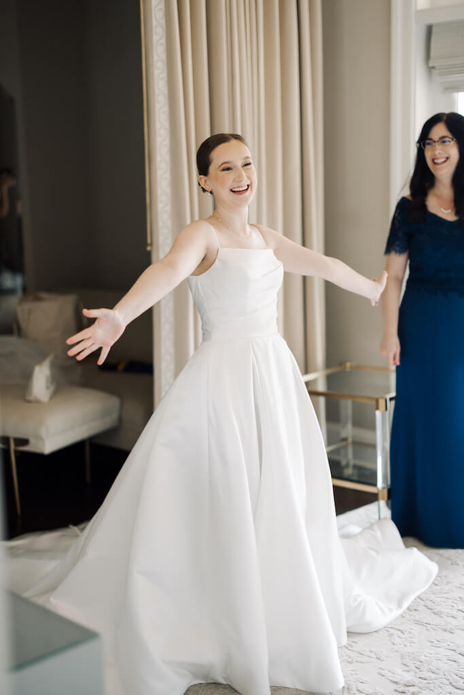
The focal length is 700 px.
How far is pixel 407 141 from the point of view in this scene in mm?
3666

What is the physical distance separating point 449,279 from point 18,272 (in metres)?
2.04

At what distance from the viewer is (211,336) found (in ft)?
6.82

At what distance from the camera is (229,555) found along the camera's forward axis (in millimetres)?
1858

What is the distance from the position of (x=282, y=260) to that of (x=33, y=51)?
78.5 inches

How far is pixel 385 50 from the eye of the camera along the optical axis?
3.72 m

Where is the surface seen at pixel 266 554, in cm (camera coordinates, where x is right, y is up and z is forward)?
(10, -58, 195)

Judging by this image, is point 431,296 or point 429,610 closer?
point 429,610

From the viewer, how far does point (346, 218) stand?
4.02 m

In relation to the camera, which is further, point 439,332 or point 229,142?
point 439,332

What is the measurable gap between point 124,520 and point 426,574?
4.01 ft

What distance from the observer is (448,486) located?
2881 millimetres

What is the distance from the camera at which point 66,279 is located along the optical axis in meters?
3.74

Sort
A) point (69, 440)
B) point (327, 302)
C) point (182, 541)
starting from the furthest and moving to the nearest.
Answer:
point (327, 302)
point (69, 440)
point (182, 541)

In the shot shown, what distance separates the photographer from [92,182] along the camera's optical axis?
12.6ft

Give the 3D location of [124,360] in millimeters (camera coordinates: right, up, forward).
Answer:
(-612, -72, 3980)

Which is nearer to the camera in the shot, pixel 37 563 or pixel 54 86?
pixel 37 563

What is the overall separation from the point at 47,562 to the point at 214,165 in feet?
5.01

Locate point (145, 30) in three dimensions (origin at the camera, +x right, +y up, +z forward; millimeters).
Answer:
(-356, 1298, 2861)

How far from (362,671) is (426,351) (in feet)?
4.43

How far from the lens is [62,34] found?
3.61m

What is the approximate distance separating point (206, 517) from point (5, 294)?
193 cm

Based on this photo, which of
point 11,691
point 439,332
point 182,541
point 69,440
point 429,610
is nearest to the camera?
point 11,691
